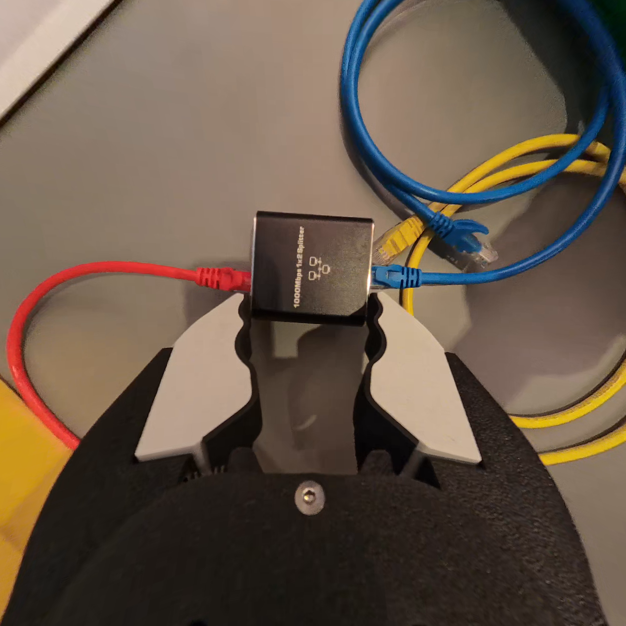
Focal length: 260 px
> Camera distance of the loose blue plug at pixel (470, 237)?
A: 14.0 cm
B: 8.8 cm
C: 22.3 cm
A: 14.0 cm
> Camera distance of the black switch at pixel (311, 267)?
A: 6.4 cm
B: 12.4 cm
B: 12.4 cm
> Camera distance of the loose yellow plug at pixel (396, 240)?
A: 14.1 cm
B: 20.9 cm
A: 14.1 cm
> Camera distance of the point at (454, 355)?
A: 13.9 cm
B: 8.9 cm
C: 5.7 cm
B: 8.9 cm
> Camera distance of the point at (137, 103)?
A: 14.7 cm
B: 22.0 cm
A: 14.7 cm
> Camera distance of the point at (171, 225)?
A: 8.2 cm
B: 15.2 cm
B: 15.2 cm
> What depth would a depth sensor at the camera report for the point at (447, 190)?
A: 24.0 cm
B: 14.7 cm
B: 14.7 cm
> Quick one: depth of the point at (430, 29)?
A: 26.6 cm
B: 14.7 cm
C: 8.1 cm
B: 14.7 cm
